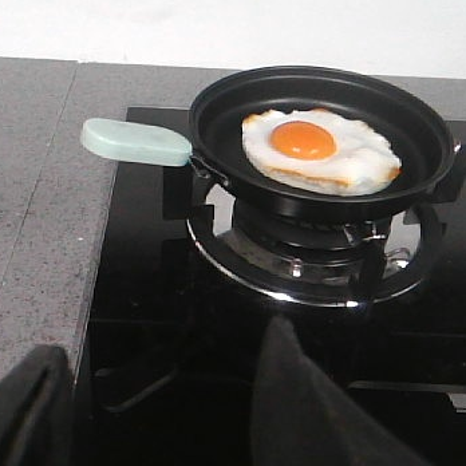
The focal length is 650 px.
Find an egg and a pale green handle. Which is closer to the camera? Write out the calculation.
Egg: at (322, 151), depth ≈ 41.4 cm
Pale green handle: at (110, 138), depth ≈ 33.5 cm
Depths: 33.5 < 41.4
Answer: pale green handle
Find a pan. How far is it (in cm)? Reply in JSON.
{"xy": [393, 111], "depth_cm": 45.2}
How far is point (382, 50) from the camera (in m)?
0.680
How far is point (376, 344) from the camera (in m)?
0.389
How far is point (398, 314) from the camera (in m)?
0.409
